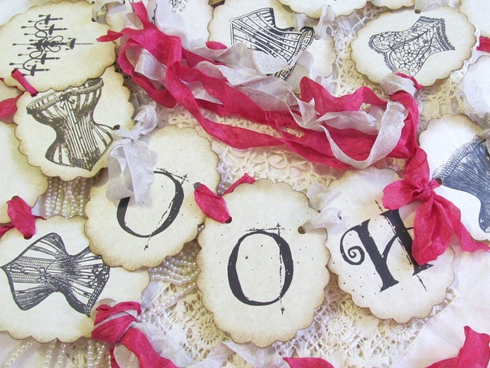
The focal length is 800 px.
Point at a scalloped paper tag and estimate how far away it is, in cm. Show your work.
Location: (262, 264)
Edges: (259, 345), (267, 181)
Apparent span = √((267 - 259)² + (345 - 181)²) = 164 px
Real span ≈ 8.5 cm
Depth = focal length · real span / apparent span = 800 · 8.5 / 164 = 41.5 cm
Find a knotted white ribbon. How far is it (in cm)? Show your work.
Location: (132, 159)
Edges: (122, 197), (145, 106)
Apparent span = √((145 - 122)² + (197 - 106)²) = 94 px
Real span ≈ 5.1 cm
Depth = focal length · real span / apparent span = 800 · 5.1 / 94 = 43.4 cm
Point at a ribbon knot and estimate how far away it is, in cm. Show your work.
Location: (428, 212)
Edges: (405, 168), (464, 250)
Apparent span = √((464 - 405)² + (250 - 168)²) = 101 px
Real span ≈ 5.3 cm
Depth = focal length · real span / apparent span = 800 · 5.3 / 101 = 42.0 cm
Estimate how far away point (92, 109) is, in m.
0.455
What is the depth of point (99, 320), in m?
0.395
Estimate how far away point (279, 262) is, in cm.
41.4
